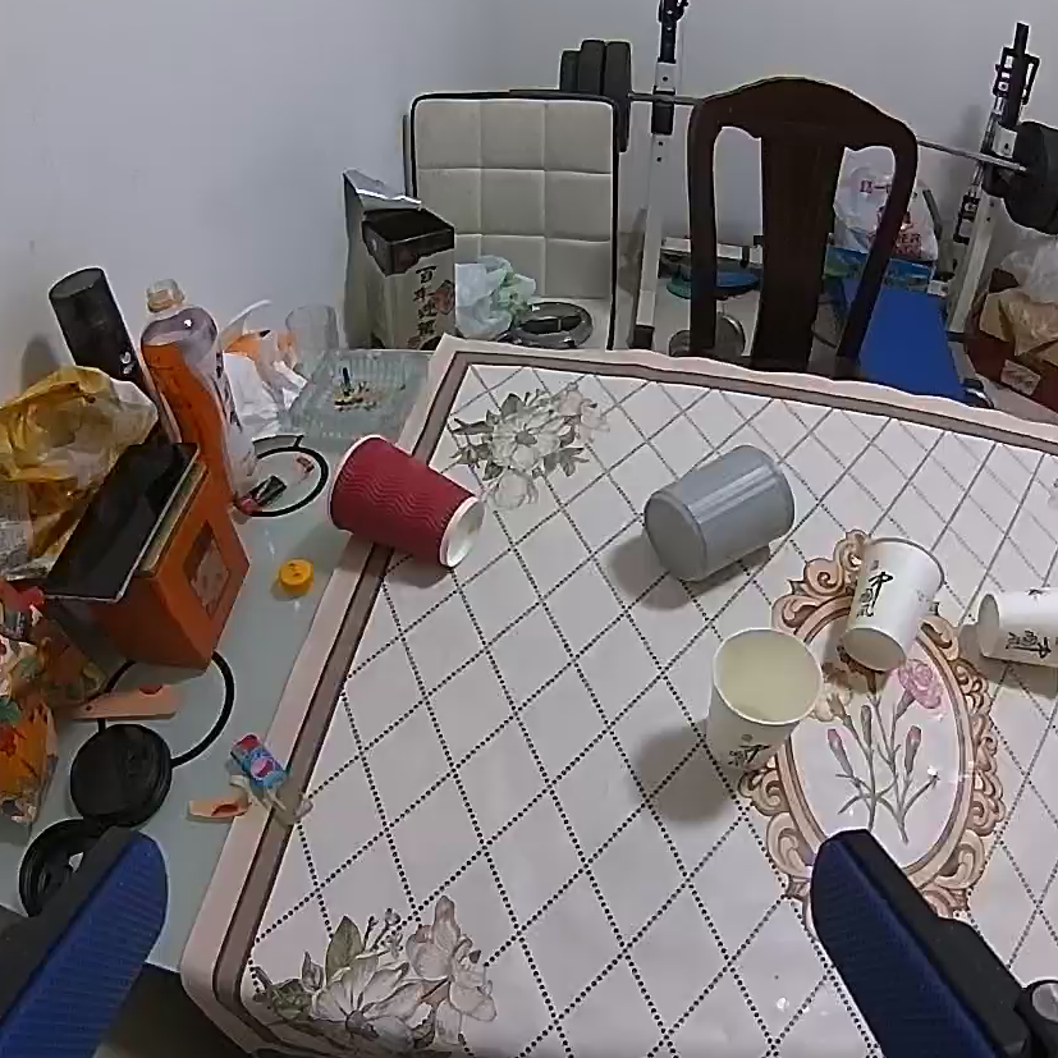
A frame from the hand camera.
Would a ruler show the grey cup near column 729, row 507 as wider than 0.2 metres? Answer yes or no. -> no
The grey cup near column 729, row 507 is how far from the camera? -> 23.1 inches
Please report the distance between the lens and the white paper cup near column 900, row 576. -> 21.5 inches
